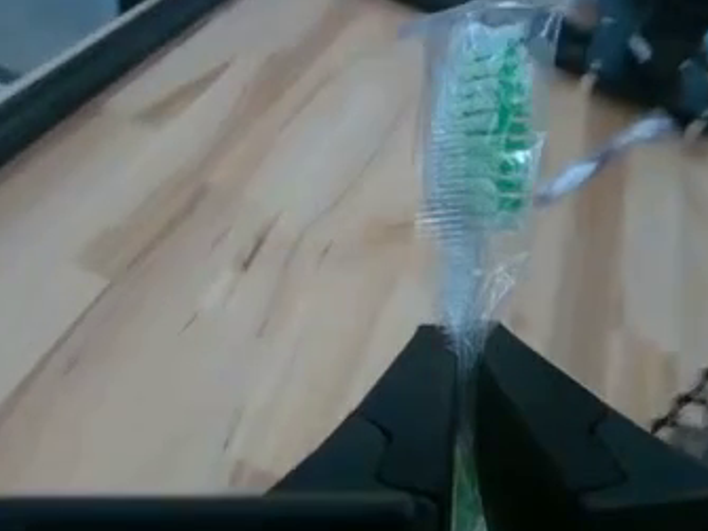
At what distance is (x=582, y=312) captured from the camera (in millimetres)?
417

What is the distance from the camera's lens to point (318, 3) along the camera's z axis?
23.54 inches

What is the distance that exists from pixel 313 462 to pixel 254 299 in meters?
0.308

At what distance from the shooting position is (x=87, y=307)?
34.3 centimetres

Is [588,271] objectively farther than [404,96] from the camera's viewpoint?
No

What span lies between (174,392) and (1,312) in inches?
3.55

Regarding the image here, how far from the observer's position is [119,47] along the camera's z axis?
0.468 metres

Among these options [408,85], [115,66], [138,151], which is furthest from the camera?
[408,85]

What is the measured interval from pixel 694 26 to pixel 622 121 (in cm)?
10.1

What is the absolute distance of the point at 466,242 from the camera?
9.4 cm

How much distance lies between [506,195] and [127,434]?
25.8 centimetres

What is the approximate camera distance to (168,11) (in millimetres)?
512

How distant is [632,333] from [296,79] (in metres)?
0.298

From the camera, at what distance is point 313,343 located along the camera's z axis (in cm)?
35.9

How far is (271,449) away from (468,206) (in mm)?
245

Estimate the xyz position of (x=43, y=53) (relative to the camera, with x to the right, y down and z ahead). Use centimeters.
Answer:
(-82.0, -56.1, 183.6)

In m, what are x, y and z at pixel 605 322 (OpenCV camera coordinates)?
(0.155, 0.035, 0.415)

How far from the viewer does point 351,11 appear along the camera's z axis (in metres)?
0.604

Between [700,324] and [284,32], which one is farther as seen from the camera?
[284,32]

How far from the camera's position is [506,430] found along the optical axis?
7.8 cm

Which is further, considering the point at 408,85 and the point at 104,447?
the point at 408,85

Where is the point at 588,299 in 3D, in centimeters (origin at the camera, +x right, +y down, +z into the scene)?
(14.9, 2.1, 42.7)

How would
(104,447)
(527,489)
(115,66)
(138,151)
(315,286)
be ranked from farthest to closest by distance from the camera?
1. (115,66)
2. (138,151)
3. (315,286)
4. (104,447)
5. (527,489)
